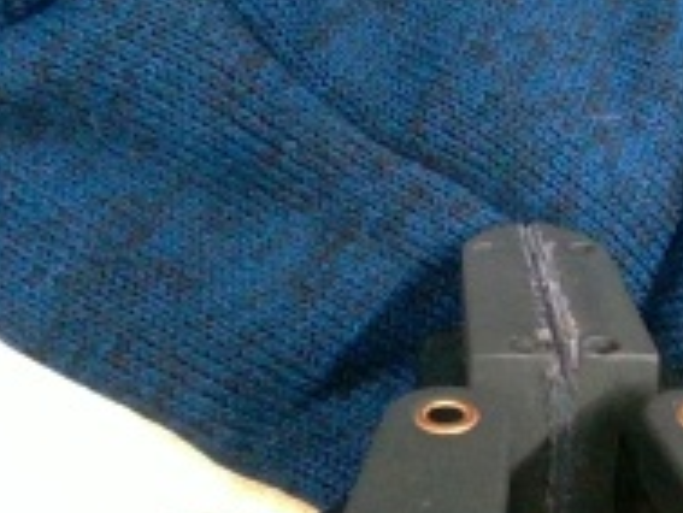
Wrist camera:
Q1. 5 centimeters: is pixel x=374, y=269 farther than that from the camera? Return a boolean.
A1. True

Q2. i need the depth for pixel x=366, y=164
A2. 9.8 centimeters

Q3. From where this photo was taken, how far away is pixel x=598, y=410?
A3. 7.6 centimeters

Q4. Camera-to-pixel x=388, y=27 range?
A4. 12.9 centimeters

